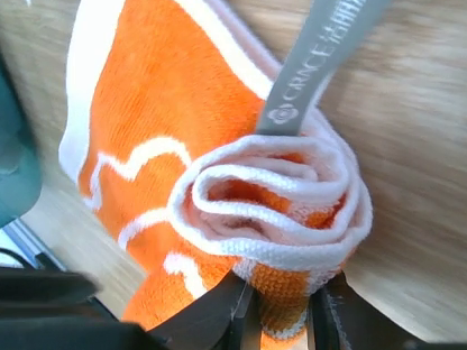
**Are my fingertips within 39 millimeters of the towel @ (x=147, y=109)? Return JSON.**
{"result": false}

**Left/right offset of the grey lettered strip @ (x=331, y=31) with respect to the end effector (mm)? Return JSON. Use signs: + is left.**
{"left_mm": -11}

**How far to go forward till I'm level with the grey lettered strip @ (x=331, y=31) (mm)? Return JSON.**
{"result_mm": 14}

